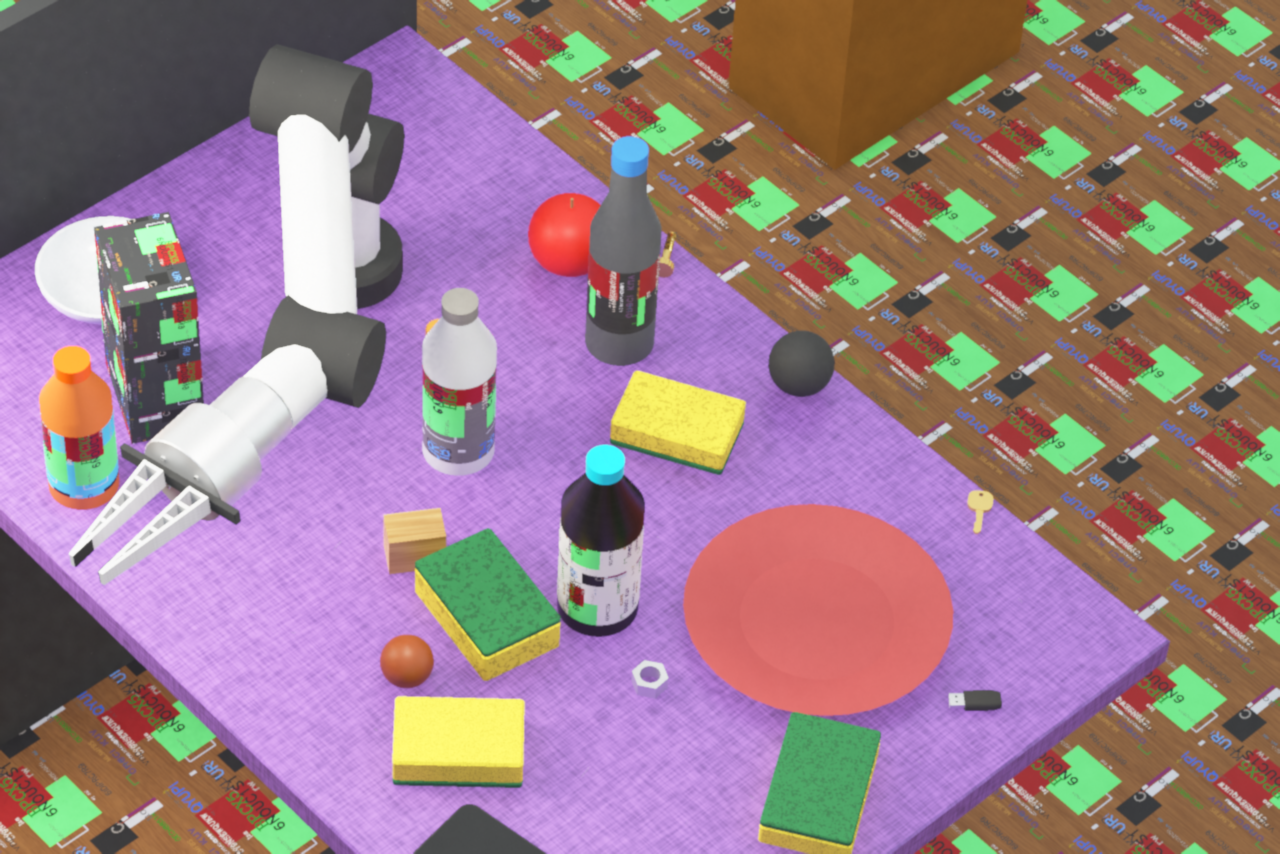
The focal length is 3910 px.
range to the plate at x=818, y=609 - 3.18 metres
true distance the ball at x=801, y=363 to the USB stick at x=976, y=700 - 0.35 metres
closest between point x=988, y=62 and the ball at x=801, y=363 - The ball at x=801, y=363
depth reading for point x=832, y=513 - 3.24 metres
camera-to-sponge at x=677, y=422 distance - 3.28 metres
the USB stick at x=976, y=700 camera distance - 3.12 metres
distance to point x=763, y=295 minus distance to point x=22, y=567 - 0.61 metres
